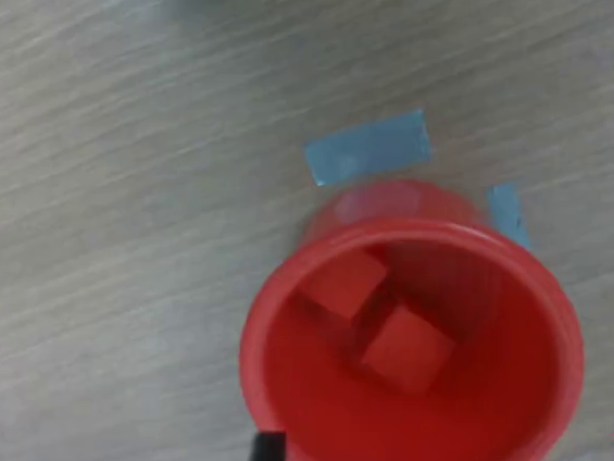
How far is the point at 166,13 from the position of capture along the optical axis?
0.228 metres

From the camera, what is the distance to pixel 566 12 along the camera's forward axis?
0.218m

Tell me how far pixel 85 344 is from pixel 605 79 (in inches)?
8.71

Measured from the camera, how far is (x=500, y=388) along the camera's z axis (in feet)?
0.727

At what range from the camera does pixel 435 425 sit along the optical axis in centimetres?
23.1

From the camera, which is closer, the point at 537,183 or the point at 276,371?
the point at 276,371

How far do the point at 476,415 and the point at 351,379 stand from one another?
51 mm

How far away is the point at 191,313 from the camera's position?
0.879ft

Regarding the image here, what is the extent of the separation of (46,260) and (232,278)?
73mm

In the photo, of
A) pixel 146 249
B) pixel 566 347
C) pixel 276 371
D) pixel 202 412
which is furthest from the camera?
pixel 202 412

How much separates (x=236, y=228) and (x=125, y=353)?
0.074m

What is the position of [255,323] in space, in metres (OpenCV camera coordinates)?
(-0.015, 0.027, 0.190)

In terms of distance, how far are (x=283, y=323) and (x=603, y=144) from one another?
128 mm

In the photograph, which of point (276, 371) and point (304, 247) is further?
point (276, 371)

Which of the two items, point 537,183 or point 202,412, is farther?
point 202,412

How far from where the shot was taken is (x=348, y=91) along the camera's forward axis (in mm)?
232

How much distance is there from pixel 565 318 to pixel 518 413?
43 millimetres

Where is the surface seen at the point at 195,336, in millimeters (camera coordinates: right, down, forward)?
(-46, 43, 271)

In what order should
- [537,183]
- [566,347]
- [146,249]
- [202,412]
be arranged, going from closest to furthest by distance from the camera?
1. [566,347]
2. [537,183]
3. [146,249]
4. [202,412]

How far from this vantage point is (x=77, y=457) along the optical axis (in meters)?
0.297

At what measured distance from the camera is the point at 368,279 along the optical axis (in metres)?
0.224

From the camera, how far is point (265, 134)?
0.787ft

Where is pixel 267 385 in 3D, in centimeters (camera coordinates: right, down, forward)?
(-1.2, 4.7, 20.2)
